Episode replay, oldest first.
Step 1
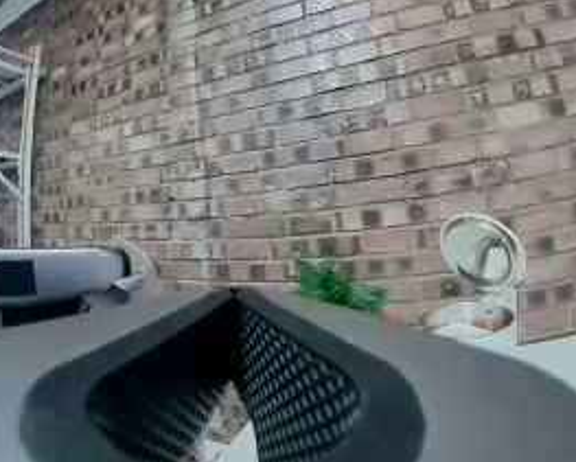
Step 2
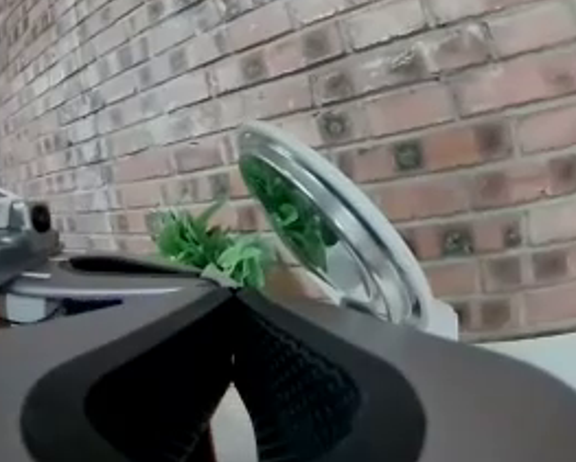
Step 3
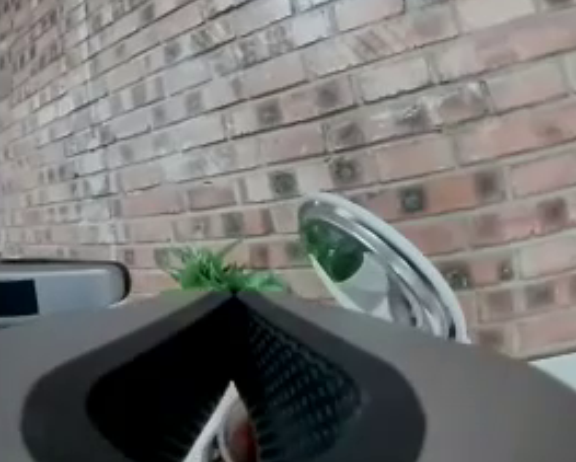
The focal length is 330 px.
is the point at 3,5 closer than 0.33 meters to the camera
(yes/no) No
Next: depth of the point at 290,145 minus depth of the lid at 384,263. Looks like 0.369 meters.
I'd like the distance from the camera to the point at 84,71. About 0.690 meters.
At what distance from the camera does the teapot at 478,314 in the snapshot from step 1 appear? Estimated at 0.485 meters.
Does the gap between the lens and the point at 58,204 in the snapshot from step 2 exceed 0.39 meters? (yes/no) Yes
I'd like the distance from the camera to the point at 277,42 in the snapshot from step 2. It's about 0.447 meters away.
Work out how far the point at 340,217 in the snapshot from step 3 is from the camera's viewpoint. Depth: 0.184 meters.
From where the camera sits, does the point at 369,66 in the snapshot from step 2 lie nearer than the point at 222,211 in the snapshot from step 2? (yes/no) Yes
